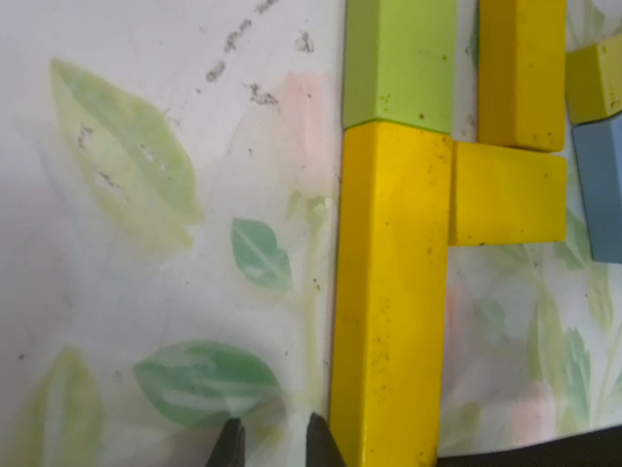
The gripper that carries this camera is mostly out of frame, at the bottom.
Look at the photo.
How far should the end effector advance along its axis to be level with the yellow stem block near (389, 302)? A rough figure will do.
The yellow stem block near (389, 302): 0.02 m.
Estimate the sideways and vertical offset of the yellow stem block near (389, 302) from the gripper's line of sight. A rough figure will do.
About 0.03 m right and 0.03 m up.
